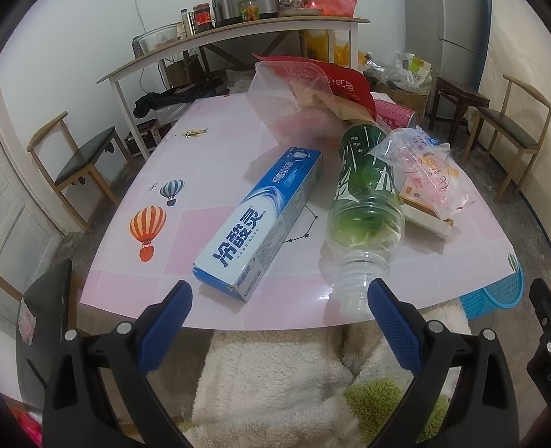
Tell me if the pink table located at (208, 144) is farther away than the green label located at (364, 167). yes
Tell me if the fleece-clad lap located at (279, 380) is farther away than the point at (383, 75). no
Tell me if the point at (202, 86) is farther away than the blue toothpaste box located at (264, 218). yes
